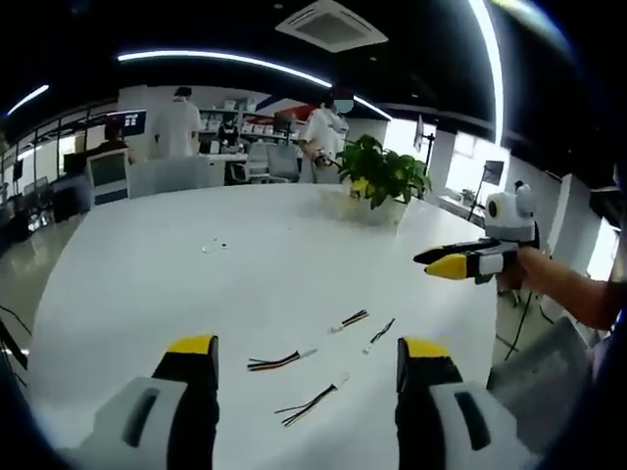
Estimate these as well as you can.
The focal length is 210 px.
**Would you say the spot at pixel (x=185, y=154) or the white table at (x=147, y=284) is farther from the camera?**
Looks like the spot at pixel (x=185, y=154).

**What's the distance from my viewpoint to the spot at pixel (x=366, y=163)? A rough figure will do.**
I'd say 27 inches.

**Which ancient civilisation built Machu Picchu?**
The Inca

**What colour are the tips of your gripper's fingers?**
Yellow and black

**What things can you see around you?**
I can see a table, short cables, a leafy plant, chairs, people, shelves, ceiling lights and a hand holding another gripper.

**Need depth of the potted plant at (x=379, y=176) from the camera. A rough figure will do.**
About 26 inches from the camera.

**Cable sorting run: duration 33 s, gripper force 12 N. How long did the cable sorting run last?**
33 s

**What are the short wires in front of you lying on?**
The short wires are lying on the table.

